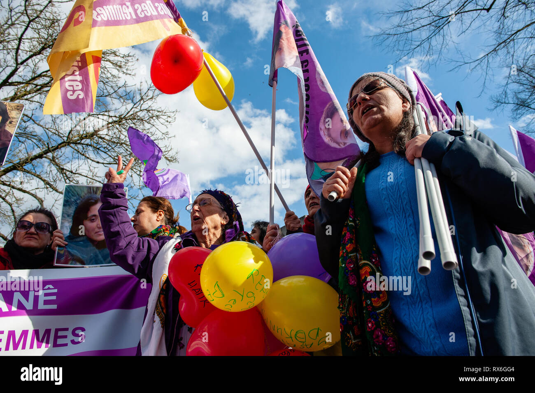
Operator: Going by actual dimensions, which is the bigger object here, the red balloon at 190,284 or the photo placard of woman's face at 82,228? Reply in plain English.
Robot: The photo placard of woman's face, I'd say.
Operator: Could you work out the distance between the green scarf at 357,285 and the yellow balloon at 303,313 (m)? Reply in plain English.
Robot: Just about 0.21 meters.
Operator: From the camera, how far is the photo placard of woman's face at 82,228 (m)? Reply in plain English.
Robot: I'd estimate 2.32 meters.
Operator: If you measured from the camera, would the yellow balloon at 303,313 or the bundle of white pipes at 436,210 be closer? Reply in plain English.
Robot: The bundle of white pipes is closer to the camera.
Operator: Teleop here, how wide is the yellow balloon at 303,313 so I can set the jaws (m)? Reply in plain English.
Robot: That'd be about 0.26 meters.
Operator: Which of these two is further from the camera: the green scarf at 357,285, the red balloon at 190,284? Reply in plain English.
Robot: Probably the red balloon.
